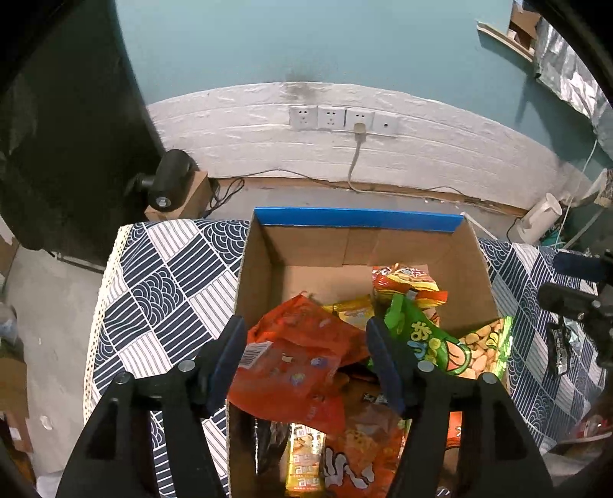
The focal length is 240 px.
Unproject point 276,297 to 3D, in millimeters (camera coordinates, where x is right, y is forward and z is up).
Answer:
(-36, 287, -49)

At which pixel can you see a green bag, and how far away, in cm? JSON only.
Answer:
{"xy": [430, 341], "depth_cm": 16.1}

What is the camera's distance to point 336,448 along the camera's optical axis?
13.0 cm

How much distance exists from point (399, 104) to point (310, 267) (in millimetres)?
596

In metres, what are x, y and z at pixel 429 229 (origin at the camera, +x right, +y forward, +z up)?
(0.134, 0.227, 0.031)

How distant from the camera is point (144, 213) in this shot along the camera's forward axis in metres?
0.705

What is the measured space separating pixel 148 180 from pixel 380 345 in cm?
84.0

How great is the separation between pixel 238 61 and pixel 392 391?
74.7 centimetres

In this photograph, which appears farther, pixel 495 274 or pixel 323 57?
pixel 323 57

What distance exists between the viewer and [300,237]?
25.5 centimetres

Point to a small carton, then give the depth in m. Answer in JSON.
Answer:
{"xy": [196, 197], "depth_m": 0.774}

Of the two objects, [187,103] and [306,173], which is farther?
[306,173]

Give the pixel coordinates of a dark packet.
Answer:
(560,351)

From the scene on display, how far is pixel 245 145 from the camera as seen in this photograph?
2.425ft

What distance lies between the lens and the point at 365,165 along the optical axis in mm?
781

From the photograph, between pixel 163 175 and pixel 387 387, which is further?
pixel 163 175

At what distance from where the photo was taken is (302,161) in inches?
31.28

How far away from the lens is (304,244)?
26.7cm

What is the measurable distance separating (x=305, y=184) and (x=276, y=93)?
0.384m

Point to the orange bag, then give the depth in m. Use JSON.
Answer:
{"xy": [294, 360], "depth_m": 0.149}

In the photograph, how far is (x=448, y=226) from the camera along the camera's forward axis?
0.221 meters
